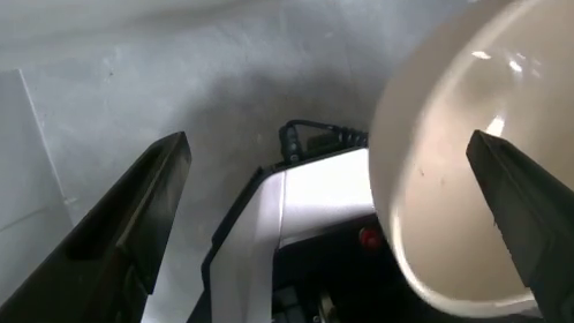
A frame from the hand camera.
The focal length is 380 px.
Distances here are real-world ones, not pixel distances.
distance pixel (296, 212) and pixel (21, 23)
0.337 metres
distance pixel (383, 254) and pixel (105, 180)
0.499 metres
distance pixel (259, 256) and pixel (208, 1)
0.306 metres
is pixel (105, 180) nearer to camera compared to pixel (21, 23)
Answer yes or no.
no
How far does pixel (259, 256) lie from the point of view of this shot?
0.480 metres
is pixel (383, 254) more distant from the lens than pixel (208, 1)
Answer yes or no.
yes
